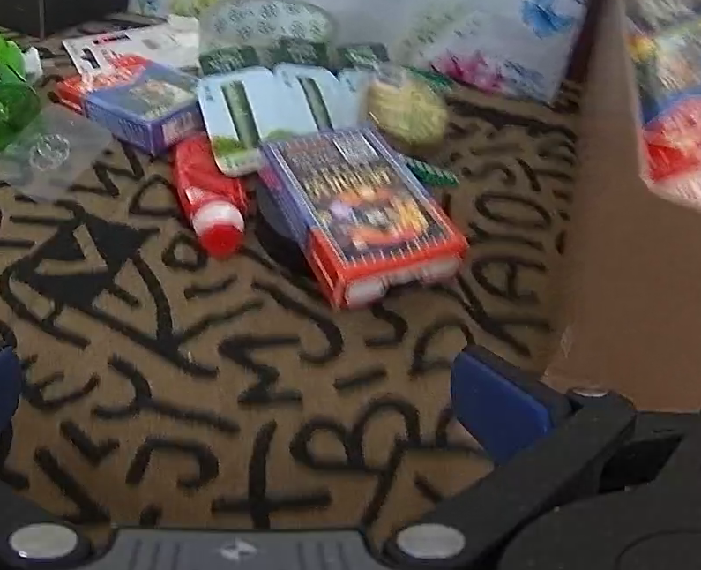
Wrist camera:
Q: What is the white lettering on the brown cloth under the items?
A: The lettering on the brown surface is black, not white; it is a scatter of bold letters and shapes.
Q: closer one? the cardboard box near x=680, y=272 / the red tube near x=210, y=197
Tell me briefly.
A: The cardboard box.
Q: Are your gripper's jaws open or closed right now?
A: The jaws are open, with the blue pads spread apart.
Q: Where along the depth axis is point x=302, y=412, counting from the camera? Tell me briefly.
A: Maybe 23.9 cm.
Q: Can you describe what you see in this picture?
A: Colourful boxes, a red tube and other small packaged items lie on a brown surface covered in black lettering, with a brown cardboard panel on the right and a dark gripper with blue pads in front.
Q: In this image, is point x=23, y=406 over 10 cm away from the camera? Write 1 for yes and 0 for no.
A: 1
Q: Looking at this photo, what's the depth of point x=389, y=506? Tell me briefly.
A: Roughly 21.5 cm.
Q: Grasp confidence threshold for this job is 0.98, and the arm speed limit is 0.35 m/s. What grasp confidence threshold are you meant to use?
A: The grasp confidence threshold is 0.98.
